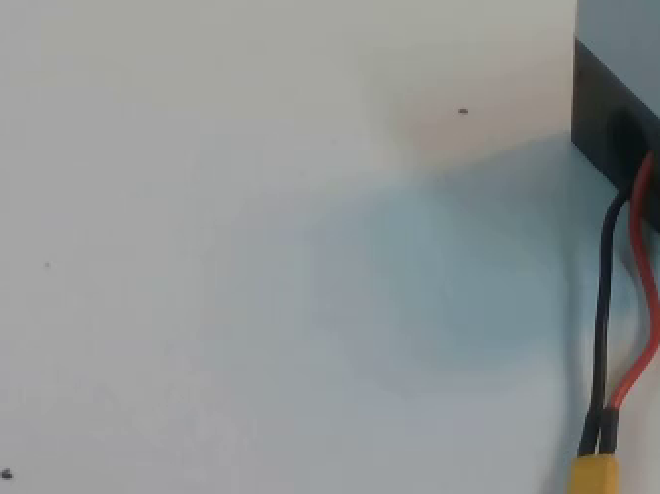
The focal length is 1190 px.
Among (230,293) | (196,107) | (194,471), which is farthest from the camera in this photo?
(196,107)

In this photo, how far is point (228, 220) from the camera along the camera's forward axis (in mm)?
338

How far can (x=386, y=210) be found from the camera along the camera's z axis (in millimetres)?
334

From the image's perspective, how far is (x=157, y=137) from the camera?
1.219 feet

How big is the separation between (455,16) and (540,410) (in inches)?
6.91

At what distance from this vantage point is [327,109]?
0.373 meters

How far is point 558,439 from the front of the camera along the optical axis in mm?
267

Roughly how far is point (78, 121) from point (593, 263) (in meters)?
0.170

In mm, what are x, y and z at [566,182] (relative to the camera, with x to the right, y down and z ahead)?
(67, -18, 334)

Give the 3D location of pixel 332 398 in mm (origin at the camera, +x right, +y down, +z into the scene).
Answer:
(1, 36, 284)

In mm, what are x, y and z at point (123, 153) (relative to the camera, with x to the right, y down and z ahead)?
(-62, -28, 367)

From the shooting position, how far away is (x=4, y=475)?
11.00 inches

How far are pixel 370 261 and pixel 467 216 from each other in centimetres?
3.1

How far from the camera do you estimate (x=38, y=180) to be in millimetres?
361

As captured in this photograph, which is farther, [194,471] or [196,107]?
[196,107]

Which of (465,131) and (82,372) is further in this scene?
(465,131)

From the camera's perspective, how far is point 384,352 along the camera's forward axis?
0.293 metres

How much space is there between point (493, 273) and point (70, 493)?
11.8 centimetres

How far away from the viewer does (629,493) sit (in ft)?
0.837

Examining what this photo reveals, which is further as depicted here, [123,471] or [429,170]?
[429,170]

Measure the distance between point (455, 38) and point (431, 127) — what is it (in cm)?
4.9

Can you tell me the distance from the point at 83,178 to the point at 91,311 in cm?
5.8

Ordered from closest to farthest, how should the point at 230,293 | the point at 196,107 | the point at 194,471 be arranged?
the point at 194,471 → the point at 230,293 → the point at 196,107
